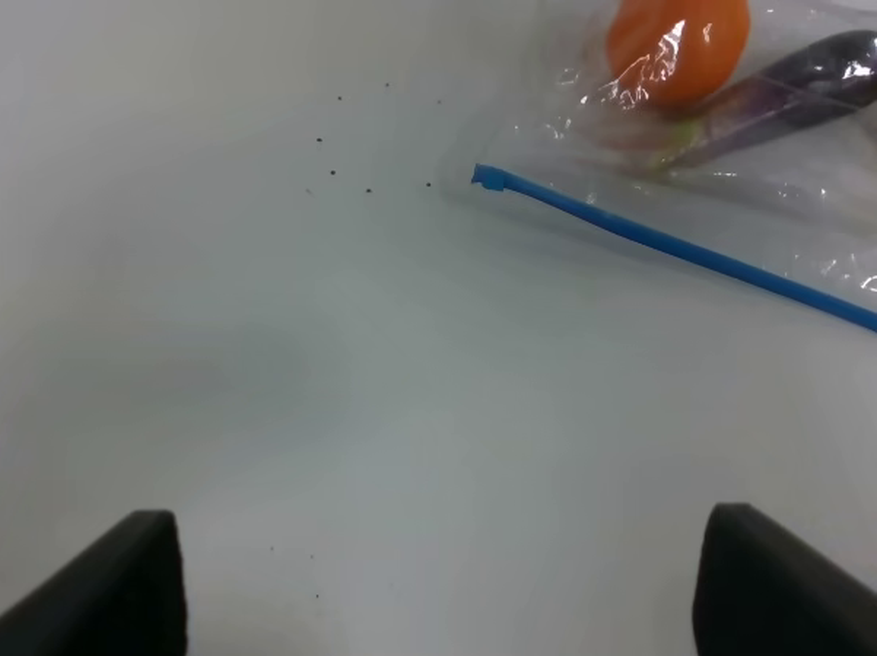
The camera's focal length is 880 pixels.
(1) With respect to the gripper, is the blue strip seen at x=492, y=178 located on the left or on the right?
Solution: right
